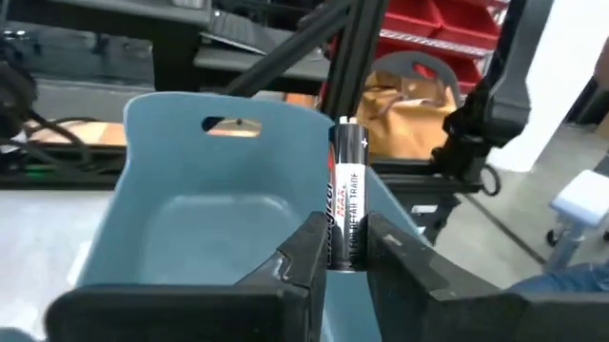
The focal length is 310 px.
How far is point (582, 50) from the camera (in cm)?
164.2
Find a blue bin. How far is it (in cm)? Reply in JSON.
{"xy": [219, 193], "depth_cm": 33.8}
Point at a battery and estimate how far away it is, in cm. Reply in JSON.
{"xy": [347, 156], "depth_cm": 9.9}
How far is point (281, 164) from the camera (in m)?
0.331
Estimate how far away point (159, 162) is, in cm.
29.0
